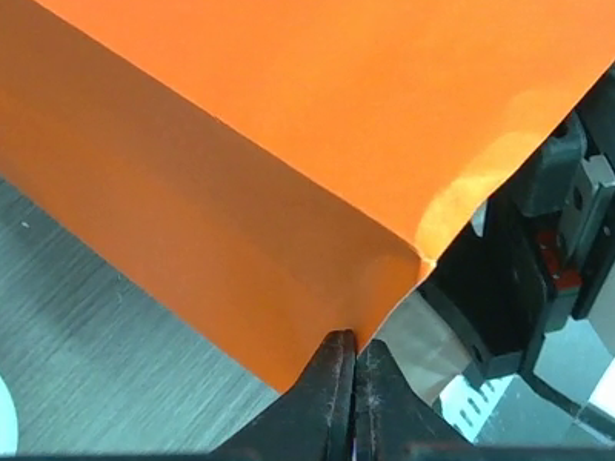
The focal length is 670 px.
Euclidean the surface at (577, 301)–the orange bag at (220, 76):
125 mm
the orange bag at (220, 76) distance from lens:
128 mm
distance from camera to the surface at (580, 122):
164 mm
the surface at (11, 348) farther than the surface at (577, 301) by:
126 mm
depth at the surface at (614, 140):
162 mm
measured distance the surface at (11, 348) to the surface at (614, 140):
274 mm
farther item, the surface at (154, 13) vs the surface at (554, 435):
the surface at (554, 435)
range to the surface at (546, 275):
184 mm
